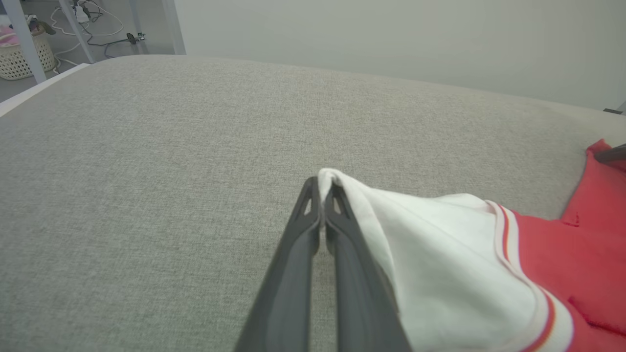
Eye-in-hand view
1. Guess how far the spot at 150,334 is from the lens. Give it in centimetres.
Approx. 11.8 centimetres.
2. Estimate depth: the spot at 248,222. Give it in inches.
Approx. 6.4 inches.
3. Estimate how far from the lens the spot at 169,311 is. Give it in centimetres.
Approx. 12.5 centimetres.
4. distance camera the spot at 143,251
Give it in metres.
Approx. 0.144 metres.
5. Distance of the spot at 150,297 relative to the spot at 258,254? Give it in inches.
Approx. 2.5 inches.
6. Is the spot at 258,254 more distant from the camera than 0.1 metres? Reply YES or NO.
YES.
